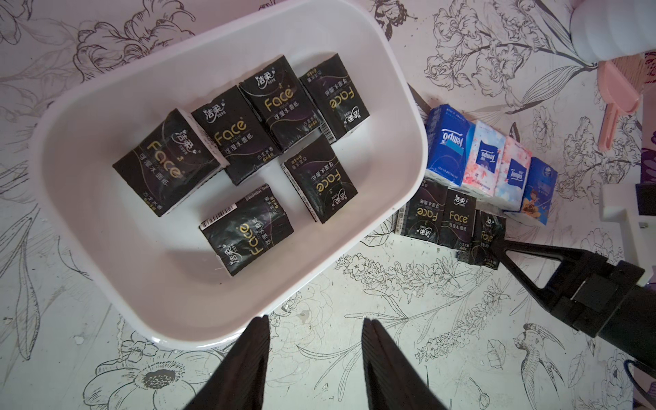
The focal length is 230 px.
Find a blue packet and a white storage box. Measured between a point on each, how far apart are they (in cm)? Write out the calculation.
Blue packet: at (449, 130), depth ≈ 24.9 cm
White storage box: at (149, 258), depth ≈ 17.4 cm
Gap across the image ≈ 29.2 cm
Depth gap = 24.9 - 17.4 = 7.5 cm
Straight-line distance = √(gap across the image² + depth gap²) = √(29.2² + 7.5²) = 30.1 cm
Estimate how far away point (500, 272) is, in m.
0.315
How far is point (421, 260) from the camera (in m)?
0.274
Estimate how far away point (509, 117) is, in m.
0.319
